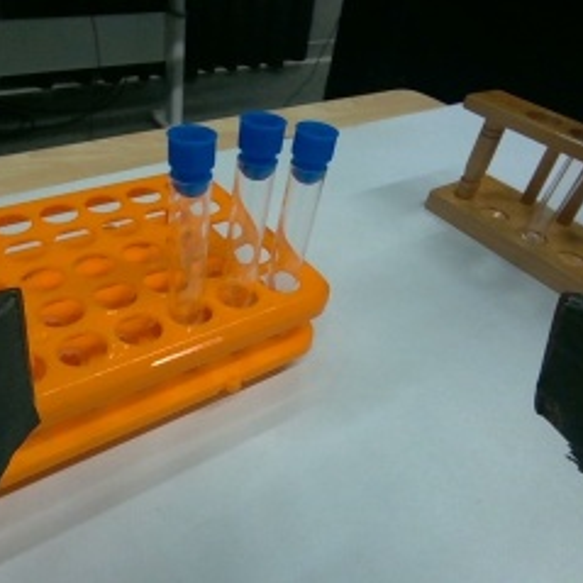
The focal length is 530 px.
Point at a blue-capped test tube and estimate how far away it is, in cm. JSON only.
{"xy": [193, 137], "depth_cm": 16.7}
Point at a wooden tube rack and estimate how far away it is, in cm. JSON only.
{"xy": [576, 262], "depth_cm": 33.4}
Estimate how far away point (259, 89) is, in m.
2.33
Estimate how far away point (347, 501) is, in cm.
20.8
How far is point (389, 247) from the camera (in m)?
0.35
